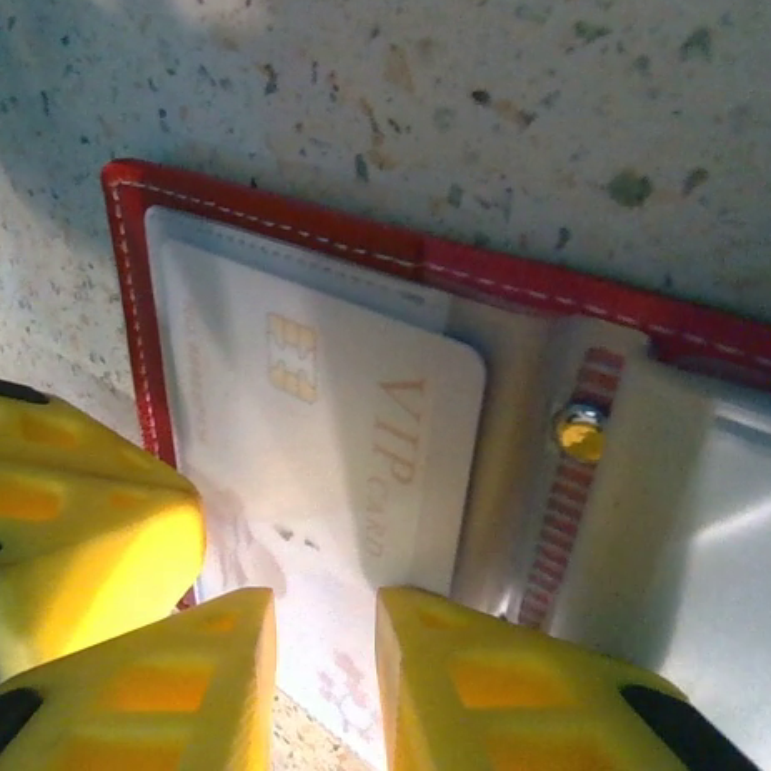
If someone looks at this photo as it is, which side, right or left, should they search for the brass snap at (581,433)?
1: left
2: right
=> 2: right
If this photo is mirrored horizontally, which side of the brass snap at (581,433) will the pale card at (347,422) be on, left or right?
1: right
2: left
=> 1: right
